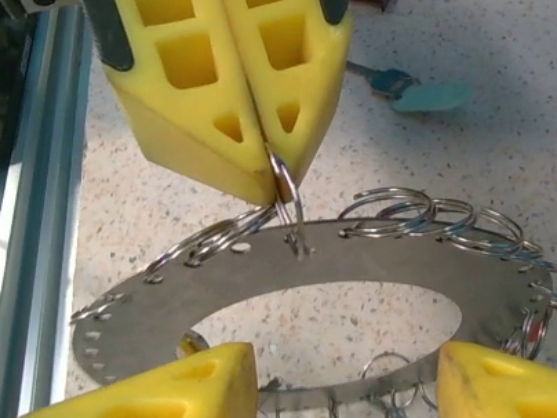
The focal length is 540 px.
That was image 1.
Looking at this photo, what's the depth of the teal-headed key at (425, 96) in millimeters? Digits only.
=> 300
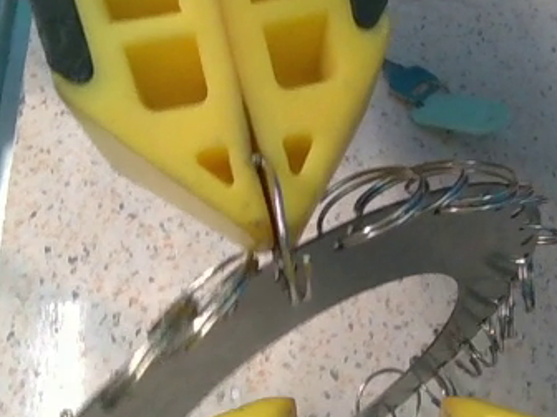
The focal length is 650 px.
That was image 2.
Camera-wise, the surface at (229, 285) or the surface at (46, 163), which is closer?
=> surface at (229, 285)
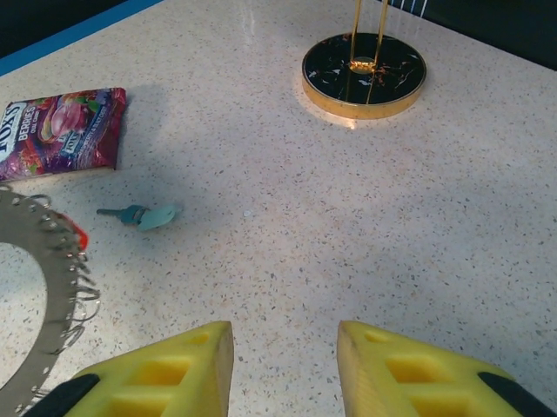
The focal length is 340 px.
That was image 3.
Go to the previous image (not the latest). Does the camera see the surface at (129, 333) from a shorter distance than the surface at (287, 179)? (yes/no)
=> no
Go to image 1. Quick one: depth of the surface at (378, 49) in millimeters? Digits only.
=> 342
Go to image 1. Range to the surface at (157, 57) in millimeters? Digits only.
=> 106
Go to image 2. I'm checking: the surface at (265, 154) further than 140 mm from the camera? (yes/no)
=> no
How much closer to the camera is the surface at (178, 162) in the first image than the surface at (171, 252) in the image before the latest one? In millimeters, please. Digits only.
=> 170
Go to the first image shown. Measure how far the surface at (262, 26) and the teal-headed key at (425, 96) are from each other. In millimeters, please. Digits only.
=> 212
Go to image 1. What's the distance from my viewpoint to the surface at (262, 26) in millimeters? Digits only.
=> 109
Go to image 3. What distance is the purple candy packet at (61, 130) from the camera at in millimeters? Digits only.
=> 387
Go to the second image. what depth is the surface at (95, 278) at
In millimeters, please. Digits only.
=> 282
